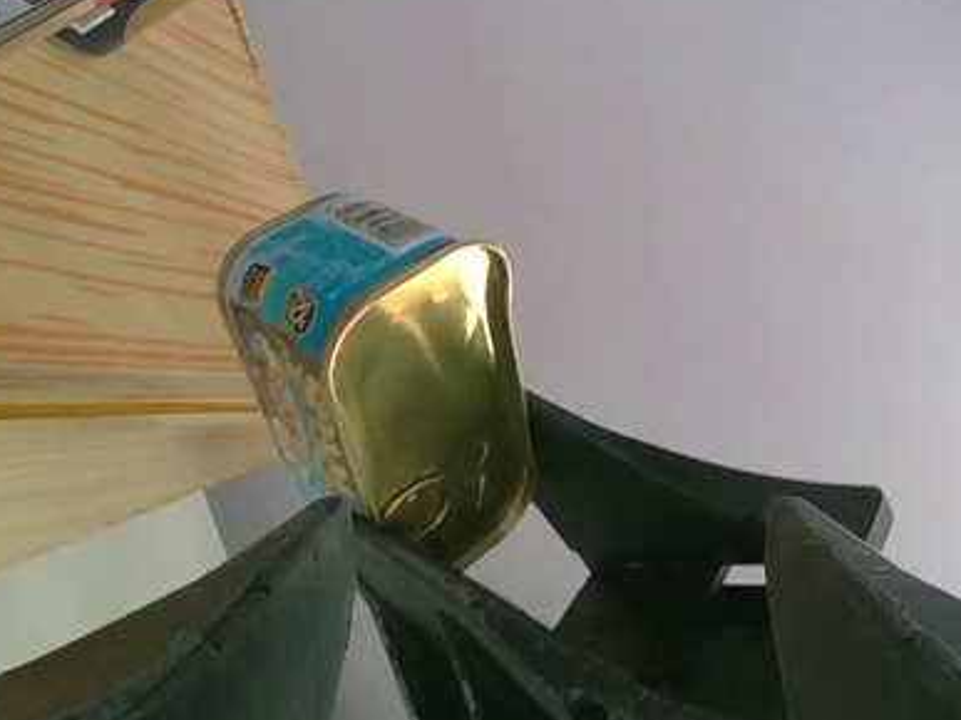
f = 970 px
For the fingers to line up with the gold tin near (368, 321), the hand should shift 41 millimetres to the left.
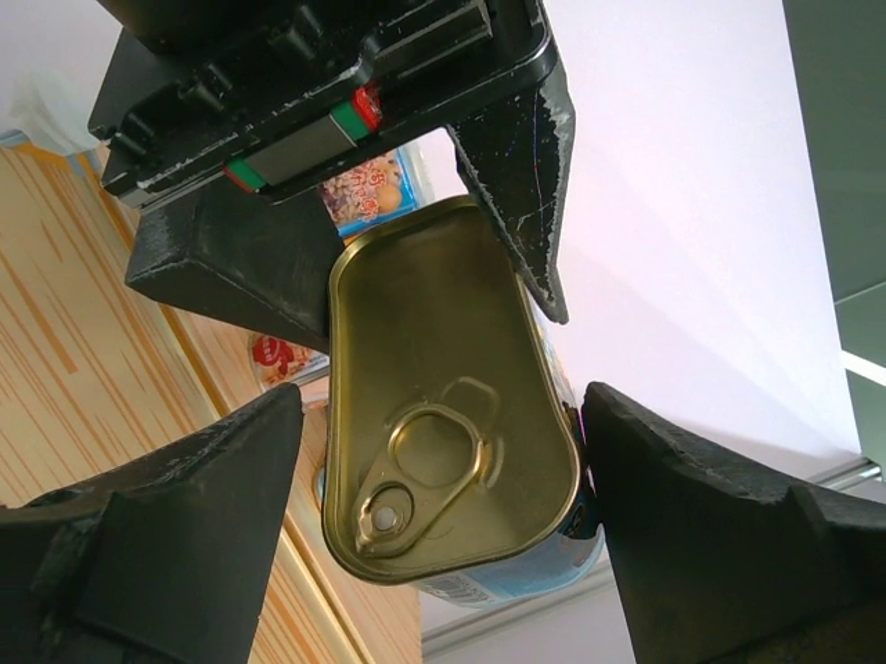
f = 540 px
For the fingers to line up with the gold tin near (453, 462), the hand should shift 3 millimetres to the right.
